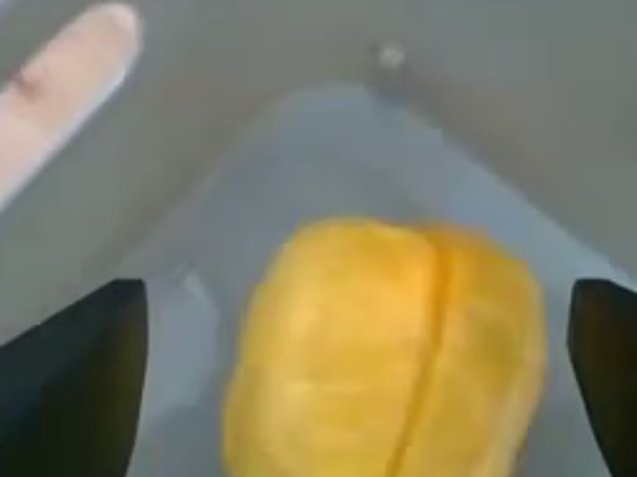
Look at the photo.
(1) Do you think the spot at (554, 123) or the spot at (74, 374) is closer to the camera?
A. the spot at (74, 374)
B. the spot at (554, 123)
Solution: A.
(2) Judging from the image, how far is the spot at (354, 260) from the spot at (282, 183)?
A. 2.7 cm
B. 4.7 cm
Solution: B.
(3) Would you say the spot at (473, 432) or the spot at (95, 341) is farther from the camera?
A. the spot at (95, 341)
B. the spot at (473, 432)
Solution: B.
